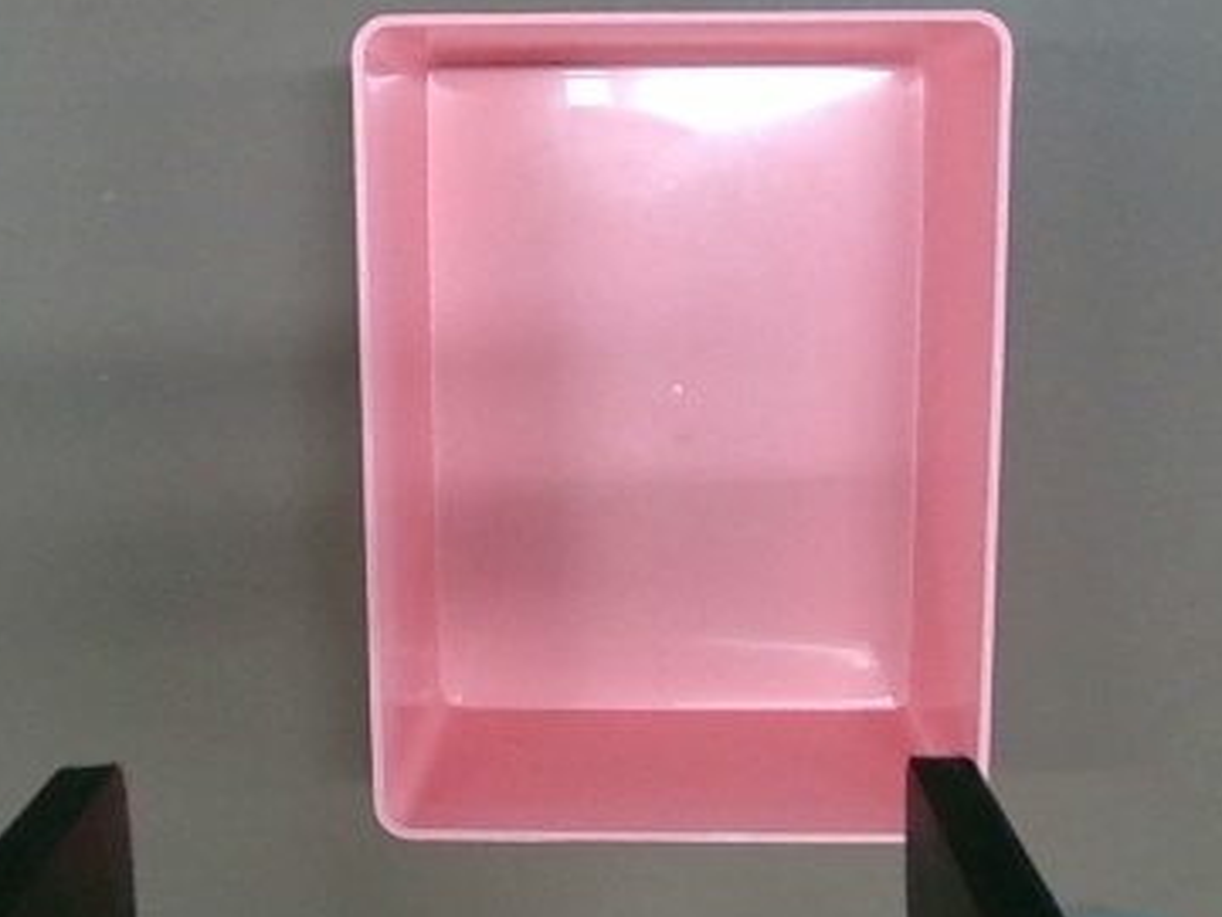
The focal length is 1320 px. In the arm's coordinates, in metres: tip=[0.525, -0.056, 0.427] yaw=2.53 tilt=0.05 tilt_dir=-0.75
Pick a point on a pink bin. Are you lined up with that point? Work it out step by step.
Pink bin: pixel (683, 256)
Spot straight below the gripper: (620, 333)
Error right in the image ≈ 0.028 m
Error up in the image ≈ 0.035 m
Image right, in the arm's axes = (cos(yaw), sin(yaw)) = (cos(2.53), sin(2.53)) = (-0.819, 0.574)
Image up, in the arm's axes = (-sin(yaw), cos(yaw)) = (-0.574, -0.819)
Move = error right × image right + error up × image up = 0.028 × (-0.819, 0.574) + 0.035 × (-0.574, -0.819) = (-0.043, -0.013) m
Target = tip + move = (0.525, -0.056) + (-0.043, -0.013) = (0.482, -0.069) m
Distance to move = √((-0.043)² + (-0.013)²) = 0.045 m
Lined up (within 0.02 m)? 0.045 ≥ 0.02, so no
